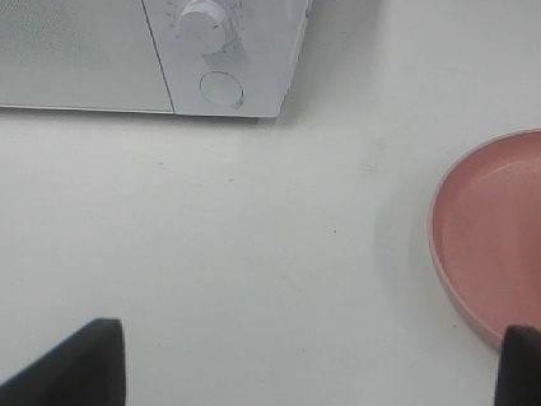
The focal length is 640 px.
Q1. What's the range from the camera to the spot at (x=393, y=267)?
A1. Around 431 mm.

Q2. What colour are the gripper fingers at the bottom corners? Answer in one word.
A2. Black

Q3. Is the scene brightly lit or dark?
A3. Brightly lit

Q4. Tell me how far it is between the spot at (x=227, y=322) and the pink plate seen at (x=494, y=239).
A4. About 191 mm.

Q5. From the camera's point of view, is the pink plate seen at (x=494, y=239) more than 600 mm away?
A5. No.

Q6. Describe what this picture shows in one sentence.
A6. A pale tabletop holds a round pink dish at the right edge and a light grey appliance with a knob at the top, with dark gripper fingers in the lower corners.

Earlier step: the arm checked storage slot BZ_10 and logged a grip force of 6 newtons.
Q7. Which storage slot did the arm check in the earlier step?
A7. Slot BZ_10

